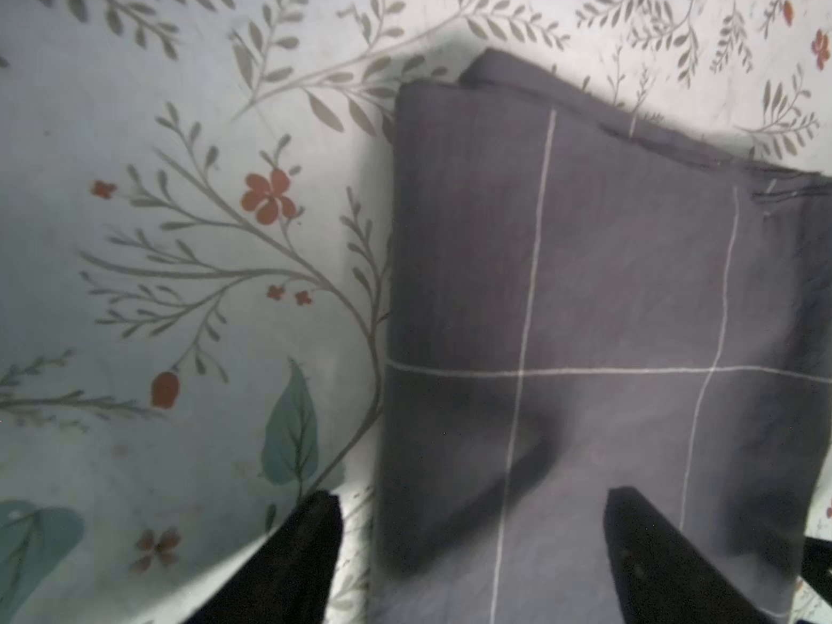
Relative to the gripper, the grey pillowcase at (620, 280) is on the right.
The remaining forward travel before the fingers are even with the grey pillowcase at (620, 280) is 2 inches.
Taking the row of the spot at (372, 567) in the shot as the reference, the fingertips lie above it.
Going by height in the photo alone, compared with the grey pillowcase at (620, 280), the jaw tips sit lower.
